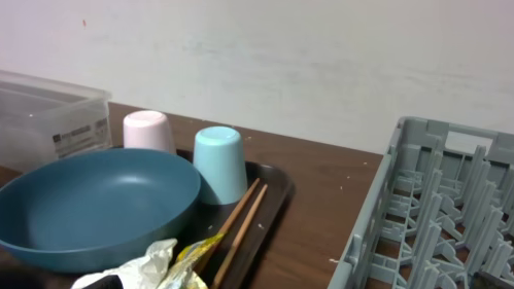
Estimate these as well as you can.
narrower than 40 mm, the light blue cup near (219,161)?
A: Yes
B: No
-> B
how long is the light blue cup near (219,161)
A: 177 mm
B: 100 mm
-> B
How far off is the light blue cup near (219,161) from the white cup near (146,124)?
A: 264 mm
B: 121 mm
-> B
